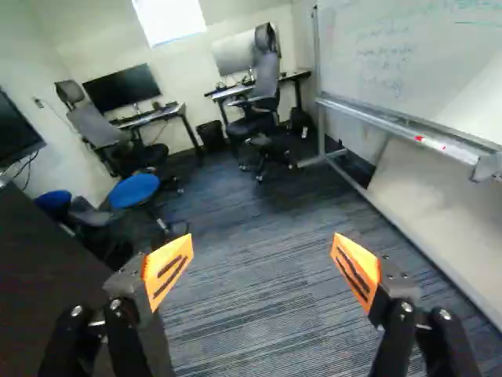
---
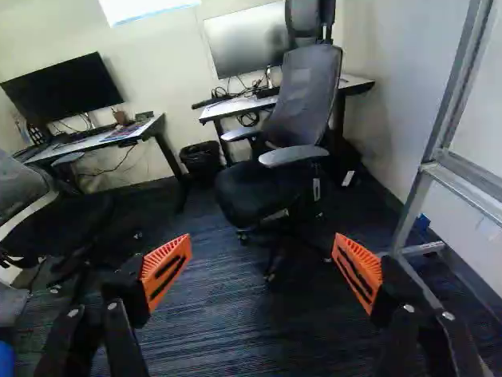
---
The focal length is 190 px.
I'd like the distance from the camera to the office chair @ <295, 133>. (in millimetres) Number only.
874
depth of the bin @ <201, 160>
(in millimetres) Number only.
1870
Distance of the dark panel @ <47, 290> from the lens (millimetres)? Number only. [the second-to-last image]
515
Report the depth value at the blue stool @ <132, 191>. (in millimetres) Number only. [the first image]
1239
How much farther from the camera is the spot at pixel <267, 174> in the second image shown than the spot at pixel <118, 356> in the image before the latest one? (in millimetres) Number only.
926
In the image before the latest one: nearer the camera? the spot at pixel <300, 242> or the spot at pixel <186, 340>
spot at pixel <186, 340>
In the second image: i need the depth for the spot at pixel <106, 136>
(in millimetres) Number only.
1524
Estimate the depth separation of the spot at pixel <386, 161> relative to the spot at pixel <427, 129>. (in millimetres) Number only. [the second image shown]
377
